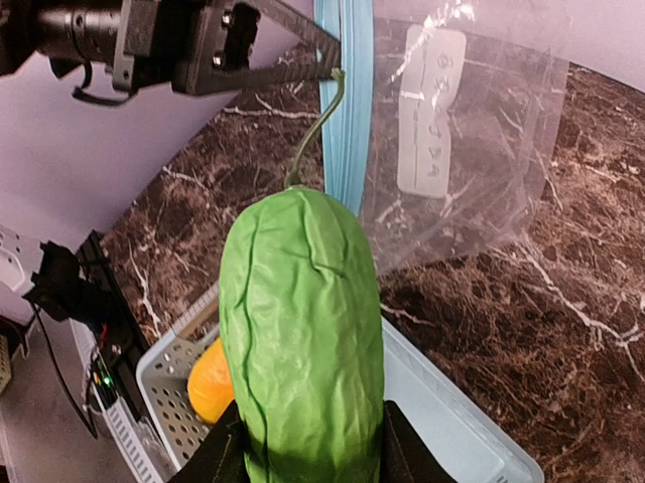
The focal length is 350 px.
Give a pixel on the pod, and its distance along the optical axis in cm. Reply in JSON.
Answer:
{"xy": [302, 342], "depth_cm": 6.9}

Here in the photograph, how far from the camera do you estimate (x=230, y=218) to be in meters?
0.460

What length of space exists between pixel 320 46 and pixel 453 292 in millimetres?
249

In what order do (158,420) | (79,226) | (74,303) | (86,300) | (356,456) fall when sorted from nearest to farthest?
1. (356,456)
2. (158,420)
3. (74,303)
4. (86,300)
5. (79,226)

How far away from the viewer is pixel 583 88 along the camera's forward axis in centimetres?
35.2

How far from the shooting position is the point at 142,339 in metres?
0.417

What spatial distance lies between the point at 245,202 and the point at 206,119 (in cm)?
31.1

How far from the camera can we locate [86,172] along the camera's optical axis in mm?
543

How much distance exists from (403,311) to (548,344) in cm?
14.3

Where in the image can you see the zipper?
[343, 131]

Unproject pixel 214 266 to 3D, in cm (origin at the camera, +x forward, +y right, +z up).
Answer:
(43.0, -12.7, -3.0)

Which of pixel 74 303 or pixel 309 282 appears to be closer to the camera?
pixel 309 282

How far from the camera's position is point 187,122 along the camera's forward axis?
0.638m

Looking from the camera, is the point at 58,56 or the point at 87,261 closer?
the point at 58,56

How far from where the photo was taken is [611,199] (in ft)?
0.909

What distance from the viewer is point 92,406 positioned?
0.391 m

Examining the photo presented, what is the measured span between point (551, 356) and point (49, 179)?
76.7 cm

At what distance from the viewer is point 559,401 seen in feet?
0.726

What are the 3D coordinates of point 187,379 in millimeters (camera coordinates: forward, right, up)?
(334, -134, -147)
